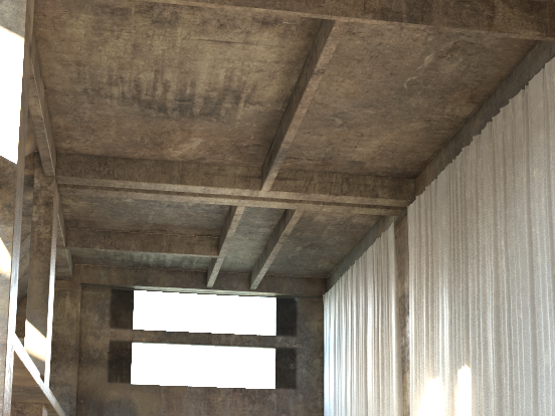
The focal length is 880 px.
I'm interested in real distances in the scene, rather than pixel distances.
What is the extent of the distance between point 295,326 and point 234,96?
44.0ft

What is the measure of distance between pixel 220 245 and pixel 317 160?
18.9ft

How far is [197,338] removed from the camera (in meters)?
28.5

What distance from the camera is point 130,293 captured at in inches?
1125

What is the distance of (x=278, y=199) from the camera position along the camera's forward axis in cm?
2103

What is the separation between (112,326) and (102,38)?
14.6 m

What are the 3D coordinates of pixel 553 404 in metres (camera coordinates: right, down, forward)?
(4.09, 2.88, 12.84)

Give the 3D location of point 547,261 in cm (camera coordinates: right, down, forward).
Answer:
(410, 82, 1359)

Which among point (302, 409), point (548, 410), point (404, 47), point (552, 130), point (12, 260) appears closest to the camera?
point (12, 260)

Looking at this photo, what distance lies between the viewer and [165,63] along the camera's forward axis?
16.0 m

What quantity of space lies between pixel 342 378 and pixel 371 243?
421cm

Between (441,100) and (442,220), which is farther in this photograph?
(442,220)

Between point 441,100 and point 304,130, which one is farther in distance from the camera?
point 304,130

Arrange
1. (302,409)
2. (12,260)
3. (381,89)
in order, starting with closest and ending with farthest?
(12,260), (381,89), (302,409)

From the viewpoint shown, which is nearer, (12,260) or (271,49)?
(12,260)

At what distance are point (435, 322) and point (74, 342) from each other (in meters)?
13.5

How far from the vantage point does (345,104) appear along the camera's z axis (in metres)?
17.4

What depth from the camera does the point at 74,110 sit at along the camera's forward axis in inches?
700

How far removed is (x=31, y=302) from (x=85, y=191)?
3109 millimetres

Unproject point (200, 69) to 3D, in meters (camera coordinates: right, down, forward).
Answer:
(-1.36, -2.38, 16.22)

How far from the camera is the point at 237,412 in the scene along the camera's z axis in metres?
27.9

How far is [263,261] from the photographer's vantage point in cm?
2623

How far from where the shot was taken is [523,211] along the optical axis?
14.7 m
